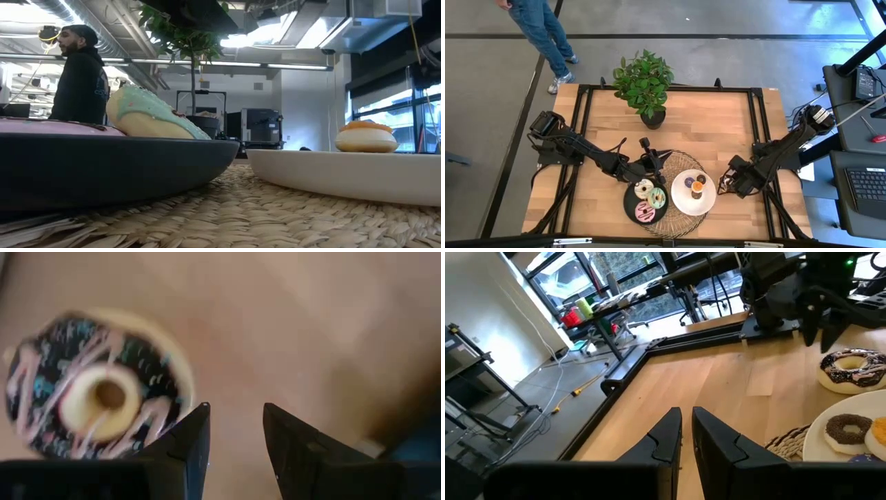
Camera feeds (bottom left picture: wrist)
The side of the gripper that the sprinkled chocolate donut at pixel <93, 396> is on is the left.
